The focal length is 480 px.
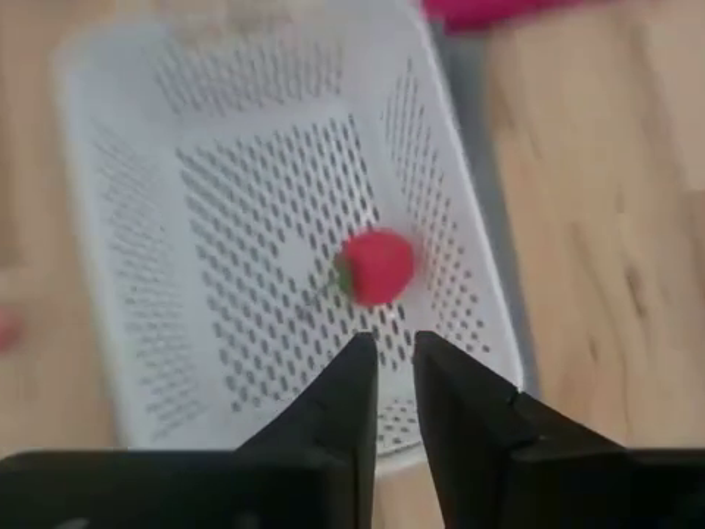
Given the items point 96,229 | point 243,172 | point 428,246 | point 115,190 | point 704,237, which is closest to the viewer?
point 96,229

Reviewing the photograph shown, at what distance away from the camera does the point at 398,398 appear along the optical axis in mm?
251

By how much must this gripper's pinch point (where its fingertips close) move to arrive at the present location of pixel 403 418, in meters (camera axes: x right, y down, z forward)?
(0.014, 0.052, 0.112)

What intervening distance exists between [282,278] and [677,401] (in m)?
0.245

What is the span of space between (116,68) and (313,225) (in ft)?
0.395

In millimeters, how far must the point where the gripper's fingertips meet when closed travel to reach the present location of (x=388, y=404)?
148

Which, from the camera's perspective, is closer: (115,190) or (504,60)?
(115,190)

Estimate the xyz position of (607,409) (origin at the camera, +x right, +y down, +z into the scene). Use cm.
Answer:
(14.9, 8.5, 27.8)

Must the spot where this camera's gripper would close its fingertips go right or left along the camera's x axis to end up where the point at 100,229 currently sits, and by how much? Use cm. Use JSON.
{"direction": "left", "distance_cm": 10.6}

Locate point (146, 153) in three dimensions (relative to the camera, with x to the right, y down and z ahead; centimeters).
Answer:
(-10.7, -5.7, 24.4)

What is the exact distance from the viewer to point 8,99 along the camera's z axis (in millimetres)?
266

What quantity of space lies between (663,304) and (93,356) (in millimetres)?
332

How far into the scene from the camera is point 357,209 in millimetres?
272

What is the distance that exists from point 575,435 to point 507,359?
0.133 metres

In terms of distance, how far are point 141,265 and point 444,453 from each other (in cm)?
17.2

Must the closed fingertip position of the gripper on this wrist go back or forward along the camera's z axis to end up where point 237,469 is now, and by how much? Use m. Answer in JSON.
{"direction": "back", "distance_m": 0.074}

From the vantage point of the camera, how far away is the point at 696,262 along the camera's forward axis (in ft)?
0.969

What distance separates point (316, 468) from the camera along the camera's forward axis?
0.035 m

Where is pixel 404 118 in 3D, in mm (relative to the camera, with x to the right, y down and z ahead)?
(26, -73, 240)

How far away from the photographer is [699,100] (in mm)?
311

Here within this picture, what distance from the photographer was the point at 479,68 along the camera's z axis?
29.7 cm

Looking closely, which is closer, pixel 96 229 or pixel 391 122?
pixel 96 229

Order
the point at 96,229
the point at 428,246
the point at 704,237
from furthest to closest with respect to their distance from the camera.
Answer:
the point at 704,237
the point at 428,246
the point at 96,229

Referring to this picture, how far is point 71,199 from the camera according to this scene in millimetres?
262

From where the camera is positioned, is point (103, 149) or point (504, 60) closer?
point (103, 149)

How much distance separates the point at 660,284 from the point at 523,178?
0.106 m

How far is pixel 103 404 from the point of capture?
0.820 feet
